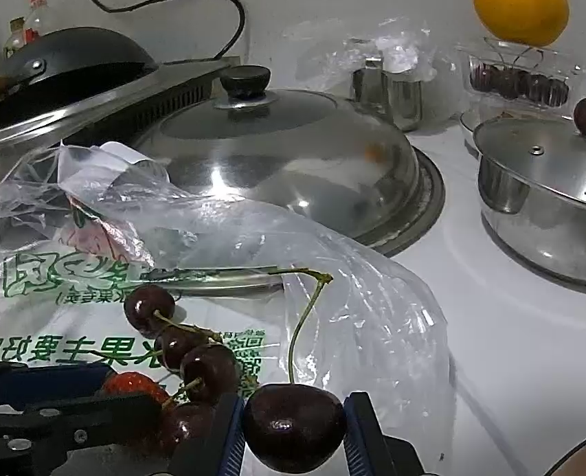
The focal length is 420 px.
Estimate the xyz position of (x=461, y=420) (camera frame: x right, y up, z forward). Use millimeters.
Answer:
(76, -79, 166)

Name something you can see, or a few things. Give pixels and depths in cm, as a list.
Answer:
- lidded steel pot (581, 202): 19.6 cm
- dark cherry (294, 428): 10.2 cm
- large steel lid (279, 167): 28.7 cm
- black wok (59, 64): 47.2 cm
- white plate (584, 466): 10.8 cm

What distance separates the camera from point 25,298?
0.833ft

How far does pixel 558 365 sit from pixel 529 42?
300 millimetres

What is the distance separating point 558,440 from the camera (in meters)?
0.147

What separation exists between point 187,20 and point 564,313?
673 mm

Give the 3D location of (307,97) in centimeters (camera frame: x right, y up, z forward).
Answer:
(1.3, 12.9, 37.3)

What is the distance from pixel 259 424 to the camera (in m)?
0.104

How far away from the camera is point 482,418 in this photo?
165 millimetres

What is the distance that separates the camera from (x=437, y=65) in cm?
45.5

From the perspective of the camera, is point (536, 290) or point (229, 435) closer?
point (229, 435)

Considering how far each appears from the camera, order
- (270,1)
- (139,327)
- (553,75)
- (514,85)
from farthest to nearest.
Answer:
(270,1), (514,85), (553,75), (139,327)

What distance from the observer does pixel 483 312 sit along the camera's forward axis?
22.3 centimetres

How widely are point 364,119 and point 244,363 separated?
0.224 m

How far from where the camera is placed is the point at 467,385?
18.2 cm

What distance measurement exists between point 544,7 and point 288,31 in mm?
376

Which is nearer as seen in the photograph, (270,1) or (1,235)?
(1,235)

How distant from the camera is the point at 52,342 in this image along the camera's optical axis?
0.746 feet
